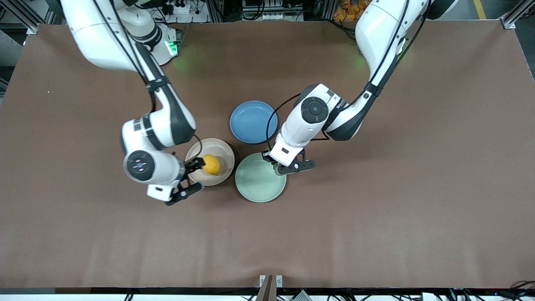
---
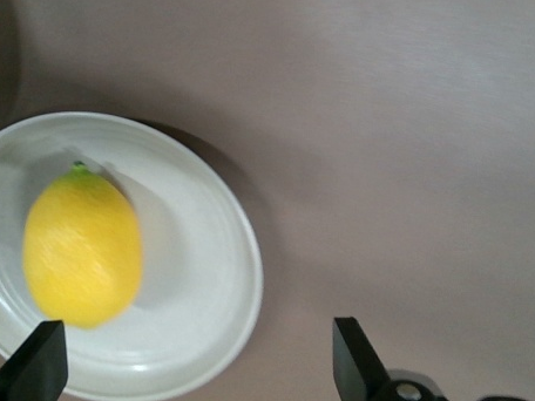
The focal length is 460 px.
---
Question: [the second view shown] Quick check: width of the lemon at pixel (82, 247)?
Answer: Close to 7.4 cm.

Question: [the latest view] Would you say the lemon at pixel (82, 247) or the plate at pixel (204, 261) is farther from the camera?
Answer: Farther: the plate

